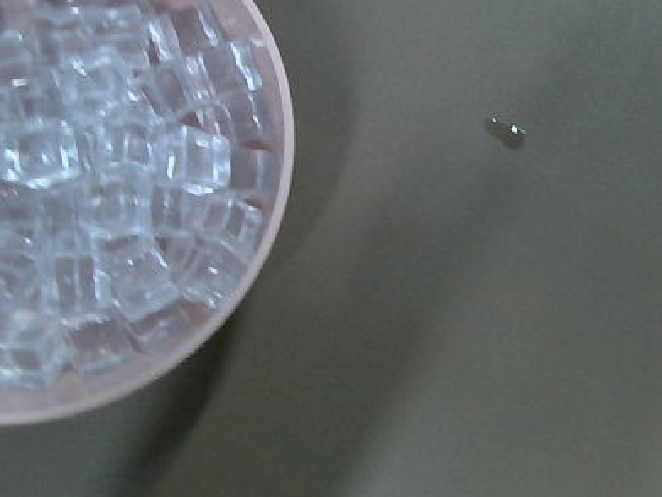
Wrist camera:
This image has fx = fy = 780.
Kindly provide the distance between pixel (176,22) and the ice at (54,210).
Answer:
The direct distance between pixel (176,22) and the ice at (54,210) works out to 9.0 cm.
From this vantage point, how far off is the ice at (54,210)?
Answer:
The distance between the lens and the ice at (54,210) is 32.2 cm.
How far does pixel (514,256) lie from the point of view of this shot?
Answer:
Looking through the camera, pixel (514,256) is about 36.4 cm away.
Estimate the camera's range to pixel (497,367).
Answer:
Pixel (497,367) has a depth from the camera of 36.1 cm.
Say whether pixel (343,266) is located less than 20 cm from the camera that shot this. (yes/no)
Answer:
No
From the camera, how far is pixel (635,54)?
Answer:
From where the picture was taken, pixel (635,54) is about 36.5 cm away.
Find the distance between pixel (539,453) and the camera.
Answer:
The camera sees pixel (539,453) at a depth of 35.8 cm.
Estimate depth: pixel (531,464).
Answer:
Pixel (531,464) is at a depth of 35.8 cm.
